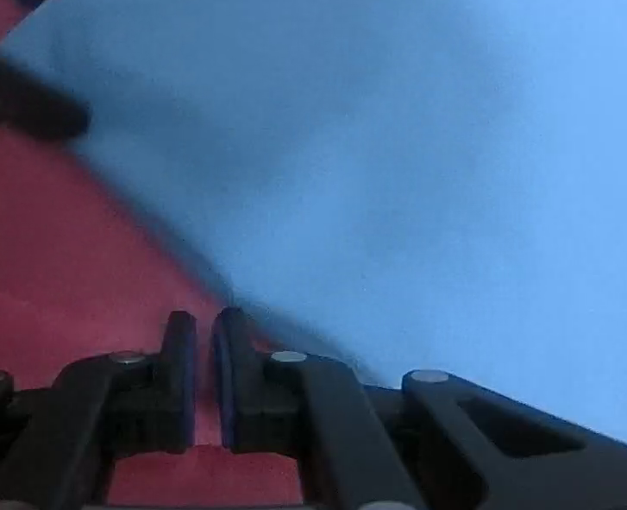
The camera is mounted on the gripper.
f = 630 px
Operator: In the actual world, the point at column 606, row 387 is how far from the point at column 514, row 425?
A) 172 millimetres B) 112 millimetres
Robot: B
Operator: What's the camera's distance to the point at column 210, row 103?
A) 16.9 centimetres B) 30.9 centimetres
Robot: A
